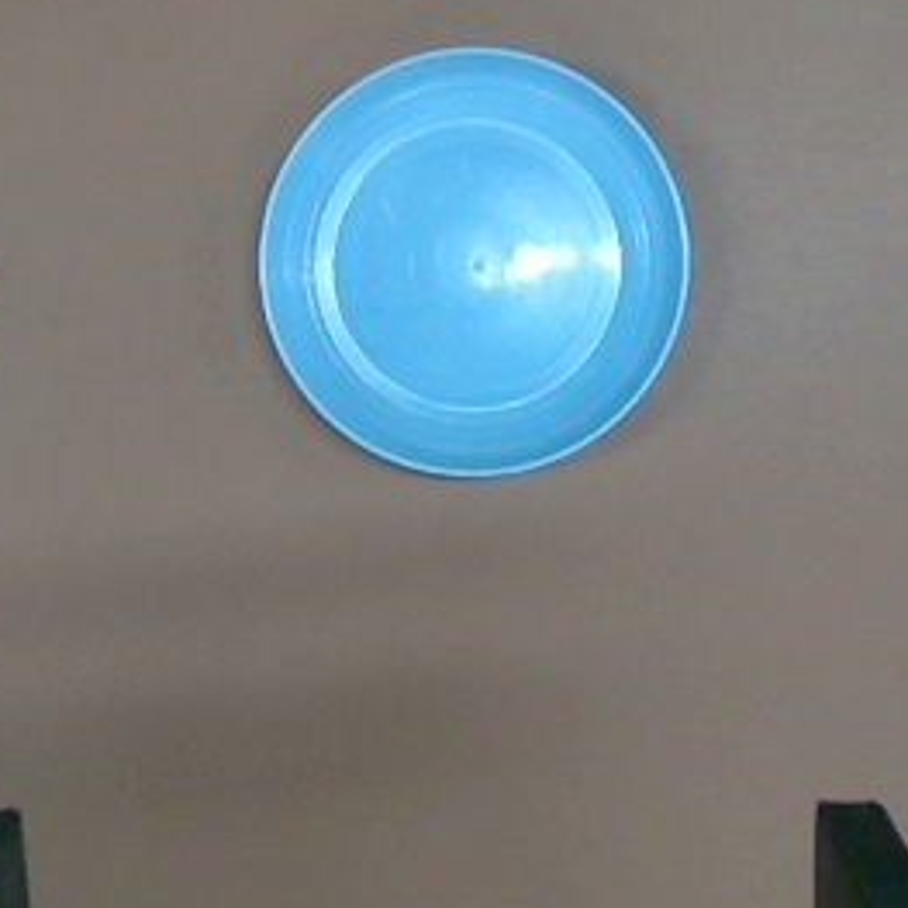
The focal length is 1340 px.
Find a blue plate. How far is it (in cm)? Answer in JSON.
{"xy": [474, 267], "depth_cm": 63.3}
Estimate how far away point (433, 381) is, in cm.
63.1
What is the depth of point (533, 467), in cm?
61.4
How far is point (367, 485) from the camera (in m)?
0.638
